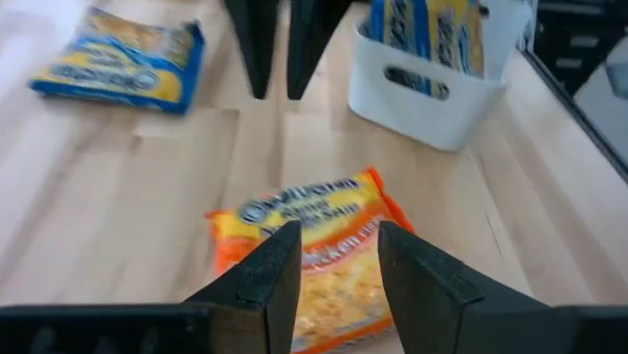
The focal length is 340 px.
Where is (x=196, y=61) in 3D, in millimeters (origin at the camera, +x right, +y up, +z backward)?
(-120, 117, -340)

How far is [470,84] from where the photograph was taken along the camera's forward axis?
0.26 metres

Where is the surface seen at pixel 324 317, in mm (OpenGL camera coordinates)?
(5, -73, -175)

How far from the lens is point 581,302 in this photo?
9.01 inches

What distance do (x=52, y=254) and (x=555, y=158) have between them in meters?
0.42

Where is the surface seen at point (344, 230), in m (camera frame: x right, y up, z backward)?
(0.019, -0.034, -0.212)

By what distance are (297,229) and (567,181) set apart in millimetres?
315

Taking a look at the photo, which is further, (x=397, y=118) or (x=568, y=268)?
(x=397, y=118)

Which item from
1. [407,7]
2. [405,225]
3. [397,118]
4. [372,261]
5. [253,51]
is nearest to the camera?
[253,51]

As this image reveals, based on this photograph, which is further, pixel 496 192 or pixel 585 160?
pixel 585 160

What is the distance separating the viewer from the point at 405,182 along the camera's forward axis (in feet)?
0.93

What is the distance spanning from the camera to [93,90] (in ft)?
0.96

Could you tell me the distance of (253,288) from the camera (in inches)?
2.49

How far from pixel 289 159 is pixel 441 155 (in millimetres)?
141

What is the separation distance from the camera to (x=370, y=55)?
28.1 centimetres

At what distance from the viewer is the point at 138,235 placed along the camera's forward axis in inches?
8.96

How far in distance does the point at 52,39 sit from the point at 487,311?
484 mm

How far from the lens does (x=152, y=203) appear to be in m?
0.24

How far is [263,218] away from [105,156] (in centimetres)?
15.5

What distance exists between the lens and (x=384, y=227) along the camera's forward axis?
0.10 m

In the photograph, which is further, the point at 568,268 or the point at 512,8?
the point at 512,8

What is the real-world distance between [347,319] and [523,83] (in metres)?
0.39

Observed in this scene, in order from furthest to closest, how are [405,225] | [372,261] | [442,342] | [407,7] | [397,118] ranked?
[397,118]
[407,7]
[405,225]
[372,261]
[442,342]
